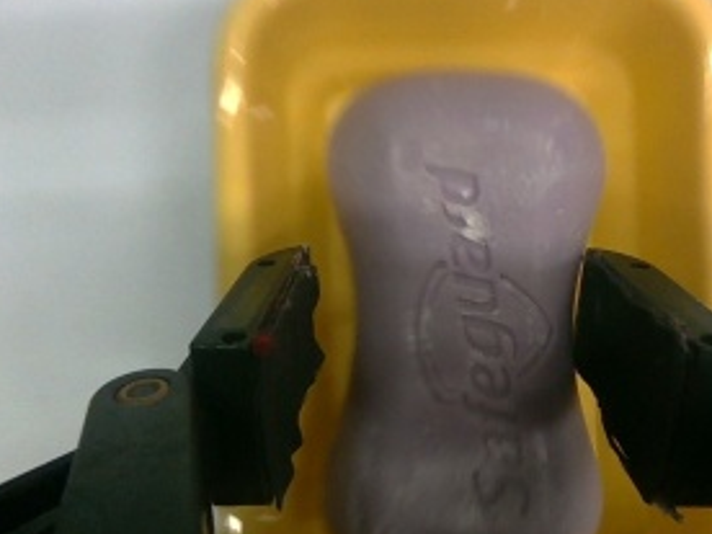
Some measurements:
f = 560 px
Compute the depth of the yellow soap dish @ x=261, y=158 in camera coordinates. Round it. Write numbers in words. four inches
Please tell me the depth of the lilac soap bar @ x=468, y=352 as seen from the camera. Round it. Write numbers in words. three inches
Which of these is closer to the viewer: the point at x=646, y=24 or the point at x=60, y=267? the point at x=646, y=24
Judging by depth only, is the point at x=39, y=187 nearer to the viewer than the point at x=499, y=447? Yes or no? no
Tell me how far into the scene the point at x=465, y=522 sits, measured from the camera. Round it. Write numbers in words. three inches
